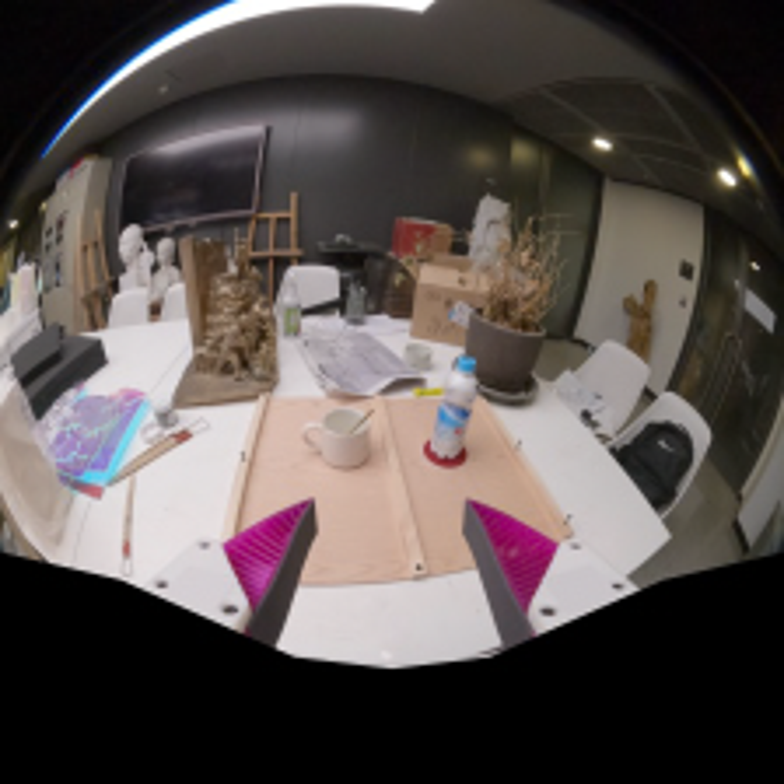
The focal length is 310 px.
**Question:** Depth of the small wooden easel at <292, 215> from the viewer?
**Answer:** 209.2 cm

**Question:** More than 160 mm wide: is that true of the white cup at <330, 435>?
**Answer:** No

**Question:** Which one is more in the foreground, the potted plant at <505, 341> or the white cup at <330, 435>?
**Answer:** The white cup

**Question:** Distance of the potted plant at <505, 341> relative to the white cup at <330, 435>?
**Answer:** 49.3 cm

